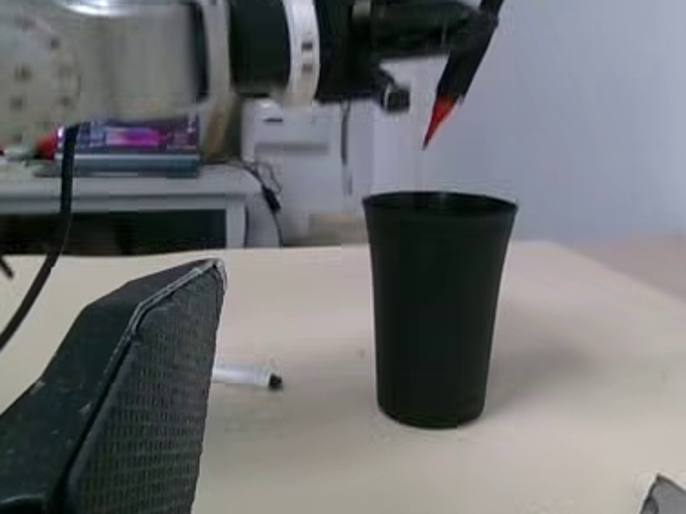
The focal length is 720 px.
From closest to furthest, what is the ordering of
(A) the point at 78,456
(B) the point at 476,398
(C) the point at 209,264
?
1. (A) the point at 78,456
2. (C) the point at 209,264
3. (B) the point at 476,398

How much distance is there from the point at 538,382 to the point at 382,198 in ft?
0.50

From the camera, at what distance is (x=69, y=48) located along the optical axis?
280 millimetres

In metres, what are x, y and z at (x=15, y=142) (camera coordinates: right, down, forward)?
(-0.130, -0.046, 0.293)

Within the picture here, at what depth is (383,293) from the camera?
368 mm

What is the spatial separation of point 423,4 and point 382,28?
24mm

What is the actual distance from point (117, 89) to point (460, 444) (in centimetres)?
23.2

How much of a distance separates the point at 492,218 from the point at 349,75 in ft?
0.32

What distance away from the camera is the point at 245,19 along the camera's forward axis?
30.9 centimetres

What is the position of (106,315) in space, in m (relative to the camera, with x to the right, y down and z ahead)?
(-0.024, 0.006, 0.076)

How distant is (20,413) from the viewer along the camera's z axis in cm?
6.5

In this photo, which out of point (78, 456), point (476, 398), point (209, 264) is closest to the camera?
point (78, 456)

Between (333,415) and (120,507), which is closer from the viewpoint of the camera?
(120,507)

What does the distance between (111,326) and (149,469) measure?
0.048 ft

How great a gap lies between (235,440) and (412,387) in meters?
0.09

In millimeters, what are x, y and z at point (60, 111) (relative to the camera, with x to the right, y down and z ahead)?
(-111, -58, 289)

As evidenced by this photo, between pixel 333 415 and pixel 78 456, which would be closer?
pixel 78 456

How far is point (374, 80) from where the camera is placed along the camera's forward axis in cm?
34.7

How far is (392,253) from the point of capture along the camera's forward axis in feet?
1.14

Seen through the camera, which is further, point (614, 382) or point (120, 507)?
point (614, 382)

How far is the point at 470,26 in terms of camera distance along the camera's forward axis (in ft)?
1.12

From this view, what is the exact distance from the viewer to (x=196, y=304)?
0.09 metres

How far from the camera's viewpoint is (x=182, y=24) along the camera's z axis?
0.30 meters
